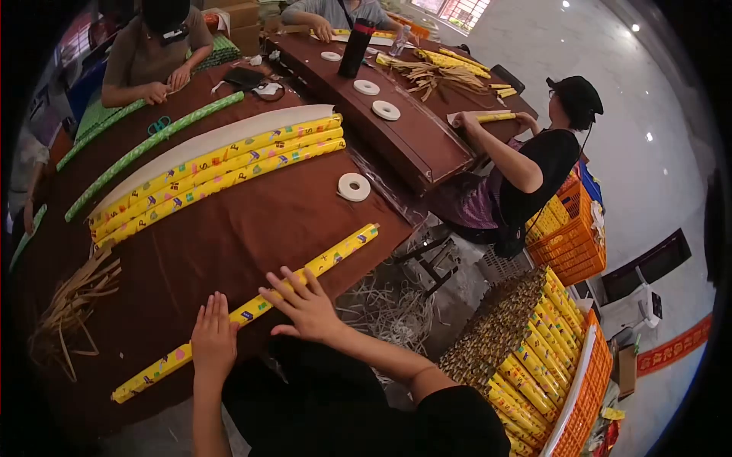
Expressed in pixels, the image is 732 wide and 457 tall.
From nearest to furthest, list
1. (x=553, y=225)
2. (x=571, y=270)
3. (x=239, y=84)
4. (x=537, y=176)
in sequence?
1. (x=537, y=176)
2. (x=239, y=84)
3. (x=571, y=270)
4. (x=553, y=225)

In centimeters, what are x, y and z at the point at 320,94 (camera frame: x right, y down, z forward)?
(-14.1, -42.3, 63.9)

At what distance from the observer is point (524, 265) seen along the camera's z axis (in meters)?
1.32

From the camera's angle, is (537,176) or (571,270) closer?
(537,176)

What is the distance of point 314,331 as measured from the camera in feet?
1.21

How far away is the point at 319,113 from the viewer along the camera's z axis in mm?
547

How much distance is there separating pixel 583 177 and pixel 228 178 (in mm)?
2346

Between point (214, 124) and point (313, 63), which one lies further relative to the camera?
point (313, 63)

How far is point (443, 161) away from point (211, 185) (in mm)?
569

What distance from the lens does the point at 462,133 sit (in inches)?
27.19

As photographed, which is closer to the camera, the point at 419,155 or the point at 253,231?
the point at 253,231

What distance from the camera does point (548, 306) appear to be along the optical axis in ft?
1.76

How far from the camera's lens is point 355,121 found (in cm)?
60.3

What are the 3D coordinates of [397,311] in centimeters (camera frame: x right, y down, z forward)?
(17.9, 45.6, 124.0)

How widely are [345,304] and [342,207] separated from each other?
31.63 inches

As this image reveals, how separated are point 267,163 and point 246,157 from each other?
0.05 meters

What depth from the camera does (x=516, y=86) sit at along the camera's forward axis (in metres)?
1.61

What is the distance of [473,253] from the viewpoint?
0.93 metres

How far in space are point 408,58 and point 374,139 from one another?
0.76m

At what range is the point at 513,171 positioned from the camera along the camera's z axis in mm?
531

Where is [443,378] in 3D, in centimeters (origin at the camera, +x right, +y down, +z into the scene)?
(13.7, 26.5, 33.7)

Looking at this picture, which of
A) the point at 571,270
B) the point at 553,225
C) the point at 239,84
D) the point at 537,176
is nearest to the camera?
the point at 537,176

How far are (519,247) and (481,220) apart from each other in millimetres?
284
